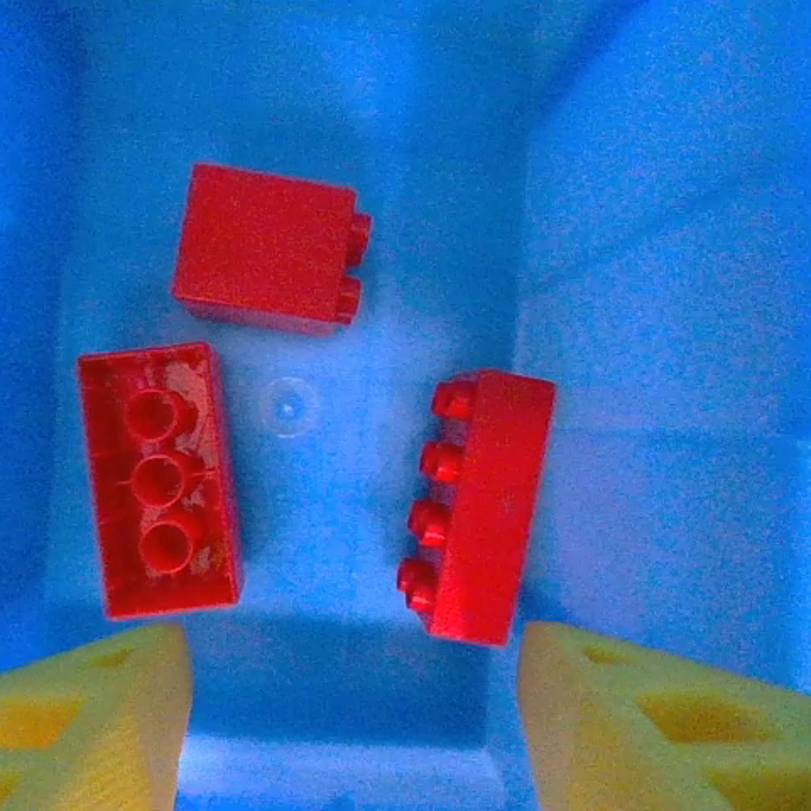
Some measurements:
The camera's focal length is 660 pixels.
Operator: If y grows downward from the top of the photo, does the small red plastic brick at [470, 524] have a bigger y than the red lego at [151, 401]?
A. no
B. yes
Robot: B
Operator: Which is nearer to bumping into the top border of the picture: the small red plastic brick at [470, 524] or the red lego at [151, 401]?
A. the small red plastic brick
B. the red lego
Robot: B
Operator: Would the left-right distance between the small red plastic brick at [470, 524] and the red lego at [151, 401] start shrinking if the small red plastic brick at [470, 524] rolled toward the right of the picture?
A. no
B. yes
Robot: A
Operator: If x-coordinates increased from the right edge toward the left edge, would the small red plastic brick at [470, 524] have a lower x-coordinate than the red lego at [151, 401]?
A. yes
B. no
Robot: A
